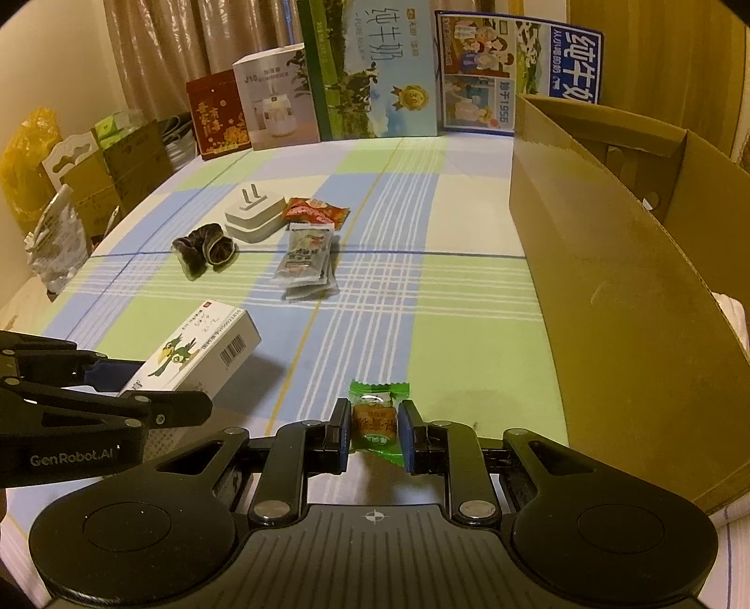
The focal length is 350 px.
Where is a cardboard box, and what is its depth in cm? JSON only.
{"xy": [652, 367], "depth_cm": 9.0}
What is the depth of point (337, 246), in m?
0.326
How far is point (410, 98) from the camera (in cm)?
47.8
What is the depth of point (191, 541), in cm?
4.4
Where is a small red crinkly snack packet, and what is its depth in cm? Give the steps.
Pixel: (300, 210)
Opposite edges: (286, 207), (346, 218)
Size in pixels = sqrt((346 - 286)**2 + (218 - 207)**2) = 61 px
Actual size ~ 6.5 cm
Distance = focal length * actual size / size in pixels = 350 * 6.5 / 61 = 37.3 cm
